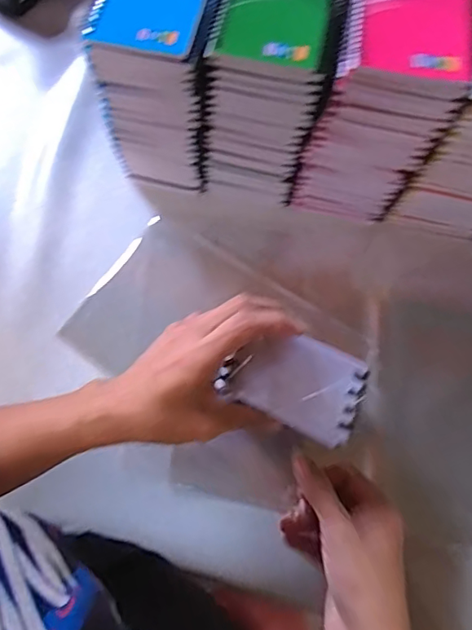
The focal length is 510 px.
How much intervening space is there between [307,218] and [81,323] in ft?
0.855

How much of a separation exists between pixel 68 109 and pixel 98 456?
374 mm

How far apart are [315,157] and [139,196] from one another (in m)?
0.199

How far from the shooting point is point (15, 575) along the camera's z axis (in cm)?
26.3

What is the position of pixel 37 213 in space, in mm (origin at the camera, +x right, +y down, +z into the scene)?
(-216, -113, 527)

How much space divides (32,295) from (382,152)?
359 millimetres

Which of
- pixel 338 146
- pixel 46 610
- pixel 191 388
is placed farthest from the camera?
pixel 338 146

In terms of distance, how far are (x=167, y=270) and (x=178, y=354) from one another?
0.198m

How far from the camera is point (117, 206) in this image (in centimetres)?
53.4

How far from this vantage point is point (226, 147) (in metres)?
0.461

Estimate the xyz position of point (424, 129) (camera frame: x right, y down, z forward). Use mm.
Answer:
(146, -147, 386)

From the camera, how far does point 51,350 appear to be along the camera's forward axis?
1.644 ft

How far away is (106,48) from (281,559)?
1.392 ft

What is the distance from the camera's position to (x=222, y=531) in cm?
47.1

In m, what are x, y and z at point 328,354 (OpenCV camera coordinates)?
(0.062, 0.021, 0.368)

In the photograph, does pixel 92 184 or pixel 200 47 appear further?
pixel 92 184

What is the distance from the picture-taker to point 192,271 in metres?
0.524

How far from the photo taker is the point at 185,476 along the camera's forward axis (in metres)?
0.479

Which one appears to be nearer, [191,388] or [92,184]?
[191,388]

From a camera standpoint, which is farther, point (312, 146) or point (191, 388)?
point (312, 146)

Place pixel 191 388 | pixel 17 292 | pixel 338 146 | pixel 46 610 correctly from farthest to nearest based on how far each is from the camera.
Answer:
pixel 17 292
pixel 338 146
pixel 191 388
pixel 46 610

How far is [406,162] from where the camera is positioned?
0.424 metres

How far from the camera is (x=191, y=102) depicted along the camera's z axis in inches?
15.70
